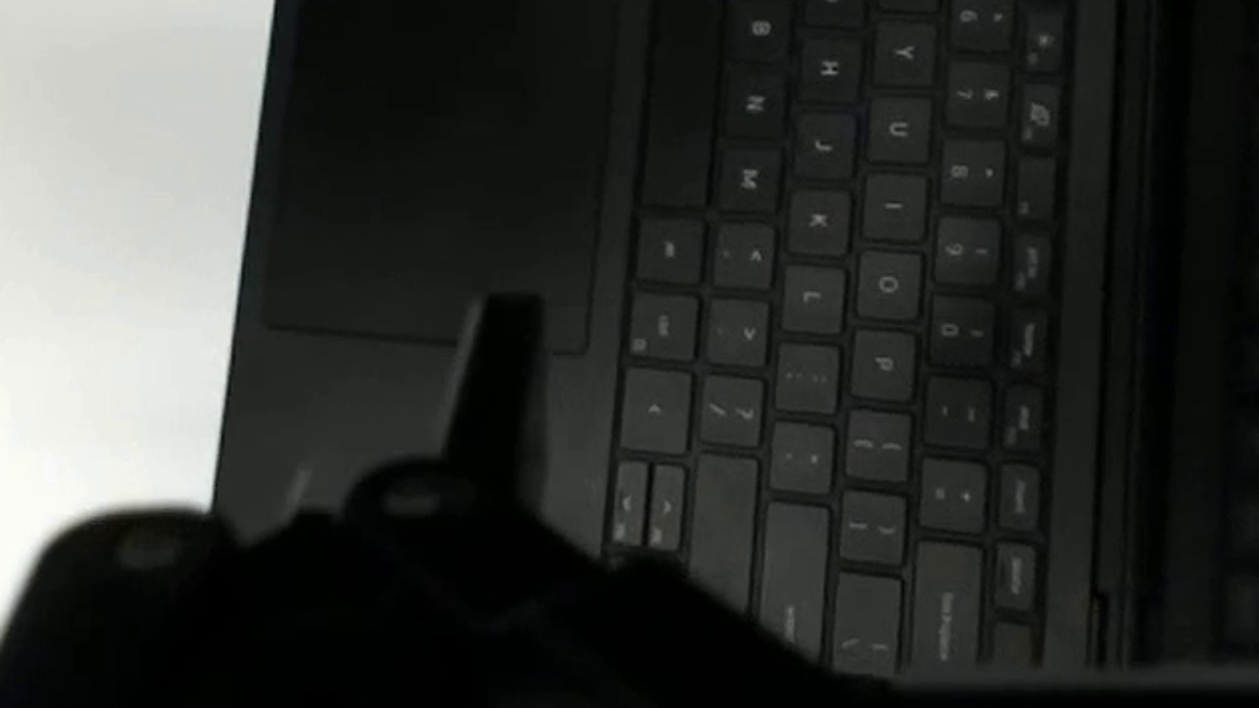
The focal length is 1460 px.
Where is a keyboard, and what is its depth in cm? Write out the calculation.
Pixel: (839, 326)
Opposite edges: (652, 84), (1065, 103)
Size in pixels = √((1065 − 652)² + (103 − 84)²) = 413 px
Physical size ≈ 9.9 cm
Distance = focal length × physical size ÷ size in pixels = 1460 × 9.9 ÷ 413 = 35.0 cm
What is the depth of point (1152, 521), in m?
0.323
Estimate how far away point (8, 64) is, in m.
0.428
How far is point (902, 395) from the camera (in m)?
0.337
